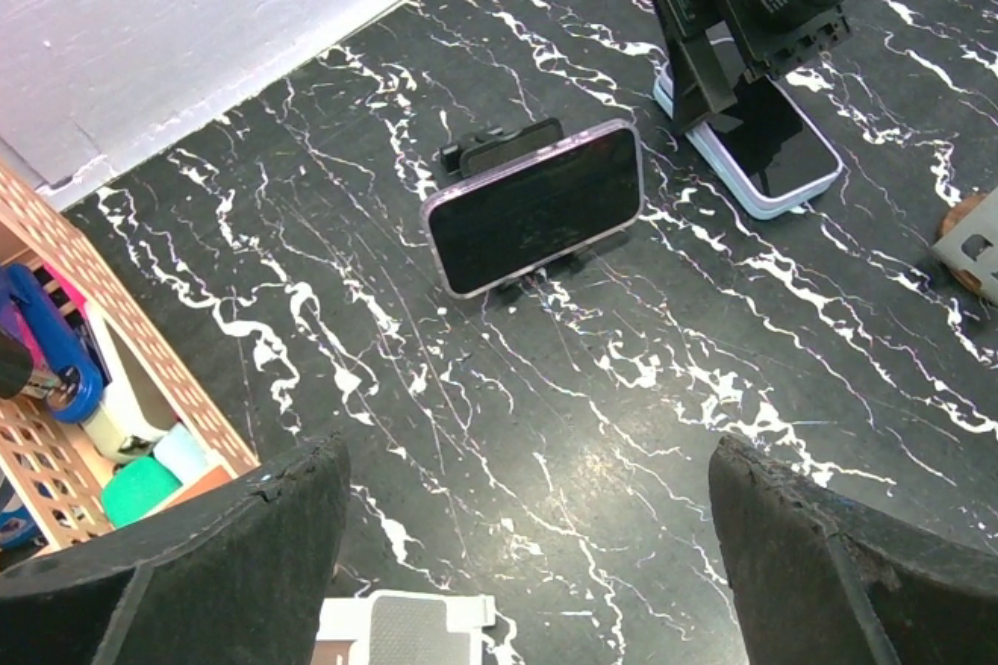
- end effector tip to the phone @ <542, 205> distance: 29.6 cm
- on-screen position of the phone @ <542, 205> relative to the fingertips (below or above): above
